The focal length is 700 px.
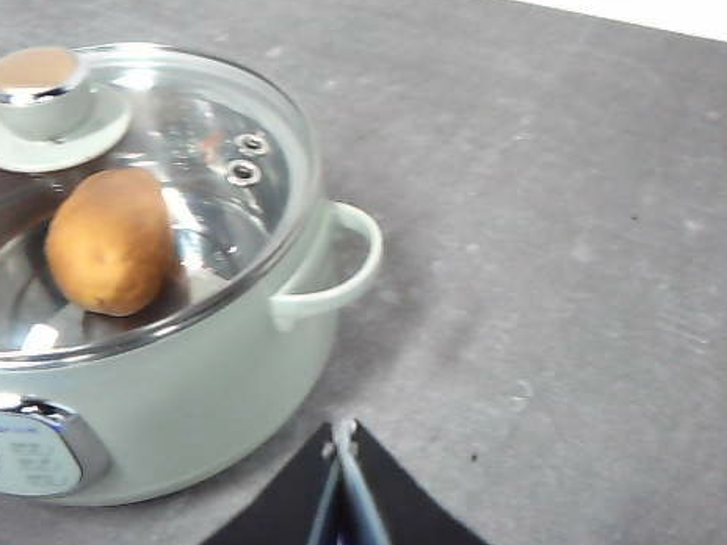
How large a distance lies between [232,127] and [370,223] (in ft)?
0.382

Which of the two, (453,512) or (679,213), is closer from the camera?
(453,512)

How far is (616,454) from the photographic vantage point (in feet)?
1.271

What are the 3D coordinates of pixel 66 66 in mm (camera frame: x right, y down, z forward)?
(-130, -90, 310)

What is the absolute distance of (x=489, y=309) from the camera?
462 millimetres

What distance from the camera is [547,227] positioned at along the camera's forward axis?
1.691 ft

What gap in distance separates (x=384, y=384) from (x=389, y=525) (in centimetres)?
33.6

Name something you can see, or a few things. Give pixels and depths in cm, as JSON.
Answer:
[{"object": "orange-brown potato", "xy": [112, 240], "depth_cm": 36.5}, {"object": "pot", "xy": [187, 384], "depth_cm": 30.1}, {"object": "lid", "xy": [187, 151], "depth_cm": 43.3}]

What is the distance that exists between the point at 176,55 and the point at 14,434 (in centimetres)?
22.8

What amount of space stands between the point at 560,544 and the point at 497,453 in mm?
57

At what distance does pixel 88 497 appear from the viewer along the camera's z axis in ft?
1.068

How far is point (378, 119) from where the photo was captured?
2.014 ft

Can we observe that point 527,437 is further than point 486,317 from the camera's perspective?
No

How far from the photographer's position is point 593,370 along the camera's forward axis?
427mm

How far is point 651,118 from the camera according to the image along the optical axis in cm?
60.4

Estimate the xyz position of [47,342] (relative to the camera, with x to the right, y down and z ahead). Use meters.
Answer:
(-0.182, 0.040, 0.403)

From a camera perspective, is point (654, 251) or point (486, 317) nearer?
point (486, 317)

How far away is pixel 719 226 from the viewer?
0.513m
